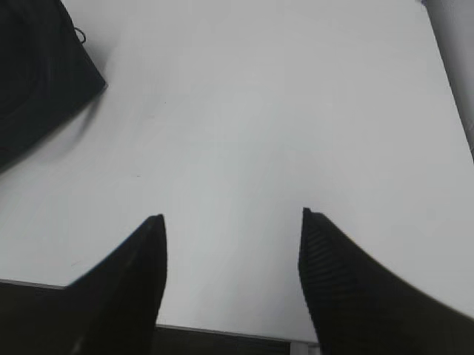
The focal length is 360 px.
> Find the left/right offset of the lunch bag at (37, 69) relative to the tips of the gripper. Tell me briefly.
Best guess: 8.4 inches left.
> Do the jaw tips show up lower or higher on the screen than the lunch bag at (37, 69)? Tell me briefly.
The jaw tips are lower in the photo.
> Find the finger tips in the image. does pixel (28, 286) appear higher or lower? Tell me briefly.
Pixel (28, 286) is lower in the image.
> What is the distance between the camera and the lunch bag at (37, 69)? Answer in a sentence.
It's 16.1 inches away.
